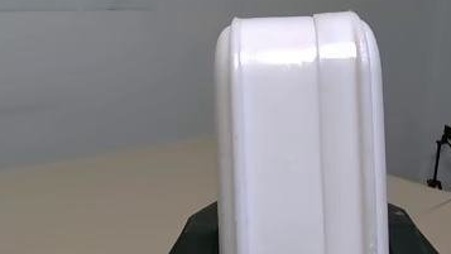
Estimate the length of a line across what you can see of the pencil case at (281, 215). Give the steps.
True span ≈ 2.8 cm
Opposite edges: (219, 217), (386, 212)
Apparent span = √((386 - 219)² + (217 - 212)²) = 167 px
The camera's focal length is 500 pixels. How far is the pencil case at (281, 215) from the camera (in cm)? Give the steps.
Distance from the camera = focal length · true span / apparent span = 500 · 2.8 / 167 = 8.4 cm
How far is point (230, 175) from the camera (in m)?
0.08
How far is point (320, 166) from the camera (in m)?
0.08
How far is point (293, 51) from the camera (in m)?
0.09
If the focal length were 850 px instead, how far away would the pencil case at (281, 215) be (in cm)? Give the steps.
Distance from the camera = focal length · true span / apparent span = 850 · 2.8 / 167 = 14.3 cm
